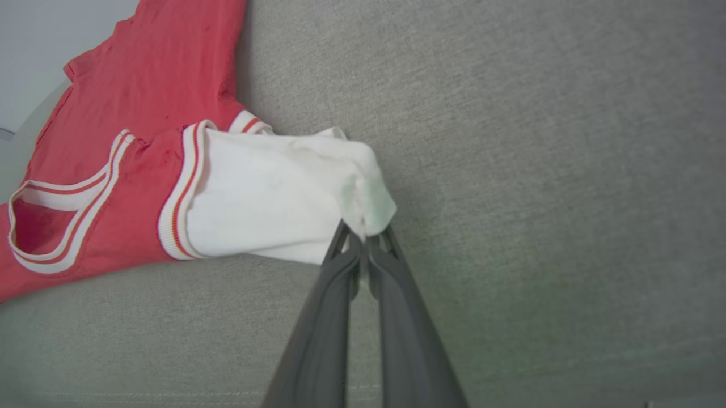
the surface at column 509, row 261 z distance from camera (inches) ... 4.5
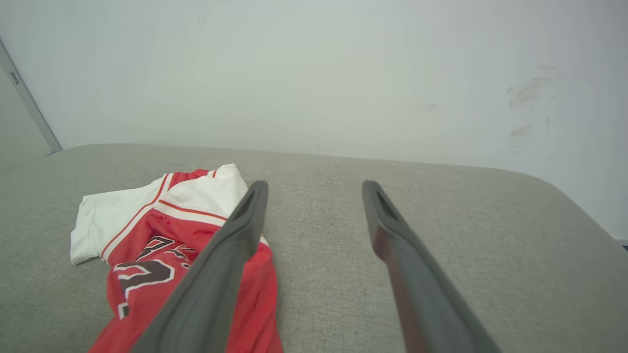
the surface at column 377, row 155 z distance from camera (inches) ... 25.6
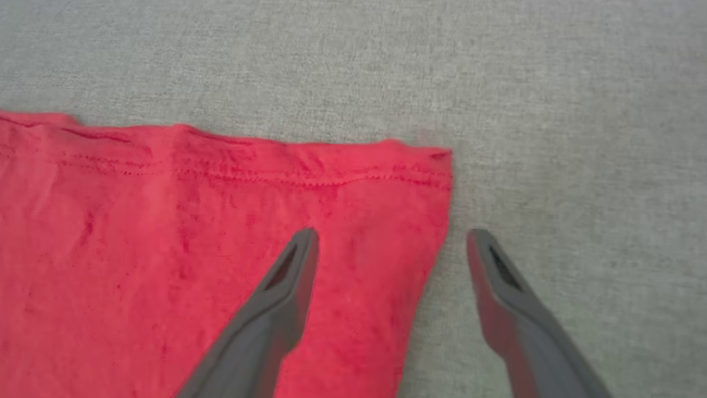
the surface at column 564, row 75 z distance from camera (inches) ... 6.1
